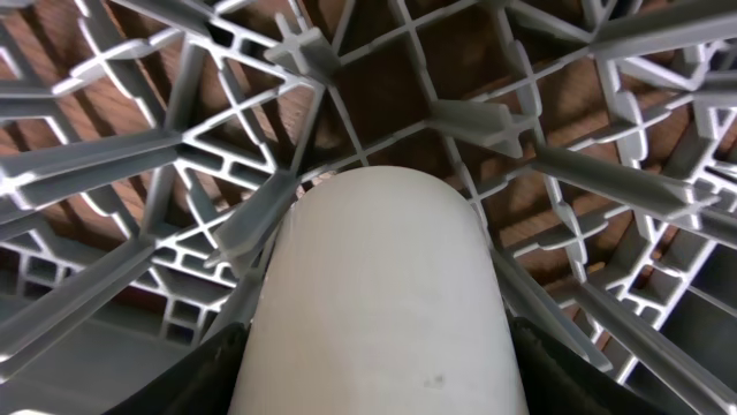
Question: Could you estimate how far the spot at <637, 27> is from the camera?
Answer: Roughly 13.5 centimeters.

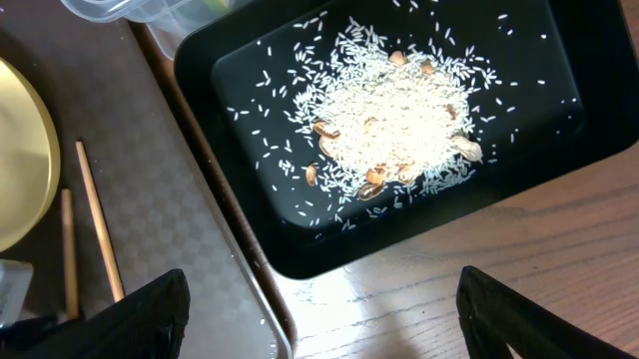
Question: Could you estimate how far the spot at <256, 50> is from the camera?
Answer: Roughly 24.7 centimeters.

